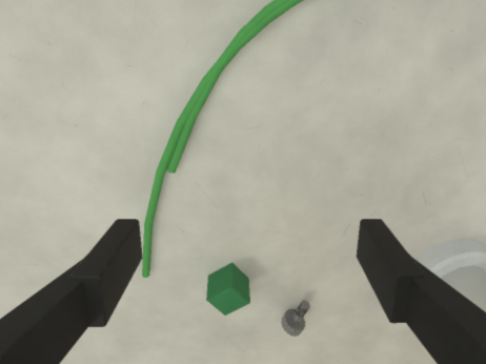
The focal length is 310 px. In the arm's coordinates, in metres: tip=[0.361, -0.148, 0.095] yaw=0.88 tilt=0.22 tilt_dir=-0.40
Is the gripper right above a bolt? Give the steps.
Bolt: pixel (295, 318)
Spot straight below the gripper: (241, 116)
Offset right in the picture ≈ 0.052 m
Offset up in the picture ≈ -0.219 m
Picture right, in the arm's axes = (cos(yaw), sin(yaw)) = (cos(0.88), sin(0.88)) = (0.637, 0.771)
Picture up, in the arm's axes = (-sin(yaw), cos(yaw)) = (-0.771, 0.637)
Move = offset right × picture right + offset up × picture up = 0.052 × (0.637, 0.771) + (-0.219) × (-0.771, 0.637) = (0.202, -0.099) m
New position = tip + move = (0.361, -0.148) + (0.202, -0.099) = (0.563, -0.247) m
Length of the move = √(0.202² + (-0.099)²) = 0.225 m
Lined up (within 0.02 m)? 0.225 ≥ 0.02, so no
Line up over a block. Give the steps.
Block: pixel (228, 289)
Spot straight below the gripper: (241, 116)
Offset right in the picture ≈ -0.014 m
Offset up in the picture ≈ -0.151 m
Picture right, in the arm's axes = (cos(yaw), sin(yaw)) = (cos(0.88), sin(0.88)) = (0.637, 0.771)
Picture up, in the arm's axes = (-sin(yaw), cos(yaw)) = (-0.771, 0.637)
Move = offset right × picture right + offset up × picture up = -0.014 × (0.637, 0.771) + (-0.151) × (-0.771, 0.637) = (0.108, -0.107) m
New position = tip + move = (0.361, -0.148) + (0.108, -0.107) = (0.469, -0.255) m
Length of the move = √(0.108² + (-0.107)²) = 0.152 m
Lined up to begin with (within 0.02 m)? 0.152 ≥ 0.02, so no
